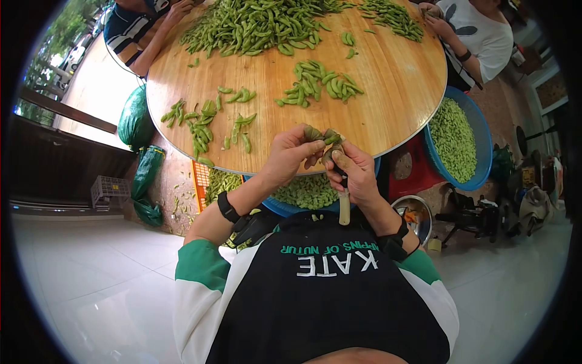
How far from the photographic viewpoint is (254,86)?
0.427 meters

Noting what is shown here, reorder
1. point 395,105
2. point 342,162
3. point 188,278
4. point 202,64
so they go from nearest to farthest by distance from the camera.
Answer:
point 188,278
point 342,162
point 395,105
point 202,64

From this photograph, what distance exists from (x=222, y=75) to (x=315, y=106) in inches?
11.02

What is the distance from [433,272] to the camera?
230mm

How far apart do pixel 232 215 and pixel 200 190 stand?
816 millimetres

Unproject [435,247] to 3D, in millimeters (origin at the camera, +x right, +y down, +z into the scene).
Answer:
(975, 496, 937)

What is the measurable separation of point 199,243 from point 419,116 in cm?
56.8

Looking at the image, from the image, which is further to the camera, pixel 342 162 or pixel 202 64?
pixel 202 64

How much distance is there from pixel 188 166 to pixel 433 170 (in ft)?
5.009

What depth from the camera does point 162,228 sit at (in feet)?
4.162

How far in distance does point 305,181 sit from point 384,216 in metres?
0.318

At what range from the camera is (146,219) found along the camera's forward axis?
1153mm

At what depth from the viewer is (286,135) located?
29.7cm

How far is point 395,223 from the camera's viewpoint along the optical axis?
310 mm

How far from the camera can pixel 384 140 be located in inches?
15.05

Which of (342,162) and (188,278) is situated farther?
(342,162)

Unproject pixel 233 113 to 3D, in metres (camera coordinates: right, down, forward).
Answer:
(-0.148, -0.153, 0.424)

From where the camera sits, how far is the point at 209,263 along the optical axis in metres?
0.243

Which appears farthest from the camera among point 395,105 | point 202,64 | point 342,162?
point 202,64

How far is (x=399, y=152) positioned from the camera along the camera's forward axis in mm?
1138

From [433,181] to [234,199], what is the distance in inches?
31.95

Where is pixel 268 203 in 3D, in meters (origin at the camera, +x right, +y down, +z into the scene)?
(-0.074, 0.079, 0.528)
